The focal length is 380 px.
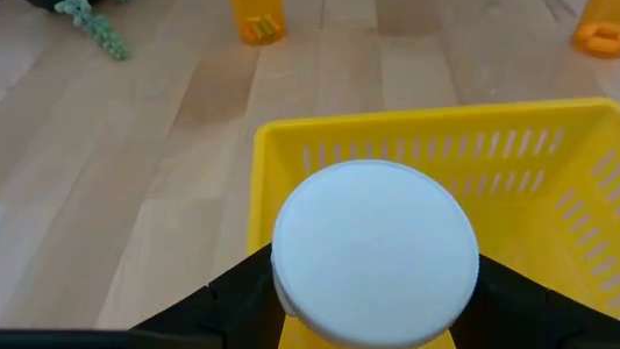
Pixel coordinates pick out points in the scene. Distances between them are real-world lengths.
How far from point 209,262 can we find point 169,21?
0.252 m

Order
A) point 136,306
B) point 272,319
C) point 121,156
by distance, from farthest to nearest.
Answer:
1. point 121,156
2. point 136,306
3. point 272,319

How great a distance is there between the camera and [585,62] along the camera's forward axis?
26.5cm

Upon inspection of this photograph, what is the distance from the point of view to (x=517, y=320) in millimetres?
64

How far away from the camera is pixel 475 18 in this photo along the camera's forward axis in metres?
0.311

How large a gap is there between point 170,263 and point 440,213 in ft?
0.482

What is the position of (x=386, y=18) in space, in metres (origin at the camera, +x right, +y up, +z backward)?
(0.065, 0.131, -0.321)

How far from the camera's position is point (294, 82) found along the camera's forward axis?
0.273 metres

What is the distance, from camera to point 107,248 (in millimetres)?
194

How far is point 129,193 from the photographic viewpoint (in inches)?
8.53

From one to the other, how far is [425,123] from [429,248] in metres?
0.091

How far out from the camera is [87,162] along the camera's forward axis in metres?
0.236

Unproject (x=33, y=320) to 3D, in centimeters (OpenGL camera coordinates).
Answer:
(-12.8, -6.7, -17.1)

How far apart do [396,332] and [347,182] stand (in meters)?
0.033

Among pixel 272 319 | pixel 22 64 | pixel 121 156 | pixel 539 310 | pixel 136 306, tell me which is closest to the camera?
pixel 539 310

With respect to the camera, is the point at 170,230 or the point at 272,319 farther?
the point at 170,230

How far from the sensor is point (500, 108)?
15.6 centimetres

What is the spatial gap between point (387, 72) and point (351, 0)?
4.40 inches

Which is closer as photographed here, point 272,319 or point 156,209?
point 272,319

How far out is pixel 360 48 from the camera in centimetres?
29.4

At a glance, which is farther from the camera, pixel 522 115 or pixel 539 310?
pixel 522 115

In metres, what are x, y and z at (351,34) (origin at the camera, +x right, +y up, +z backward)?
(0.034, 0.113, -0.308)

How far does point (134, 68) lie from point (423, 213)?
0.287 meters
